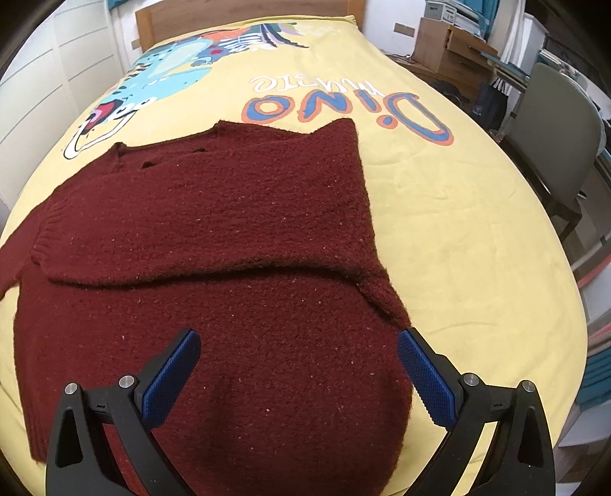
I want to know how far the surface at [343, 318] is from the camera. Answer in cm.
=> 15.4
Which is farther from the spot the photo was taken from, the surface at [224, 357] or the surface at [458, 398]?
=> surface at [224, 357]
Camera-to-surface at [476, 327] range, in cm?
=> 15.5
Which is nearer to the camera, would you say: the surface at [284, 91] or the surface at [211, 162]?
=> surface at [211, 162]
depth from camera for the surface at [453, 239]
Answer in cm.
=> 19.2
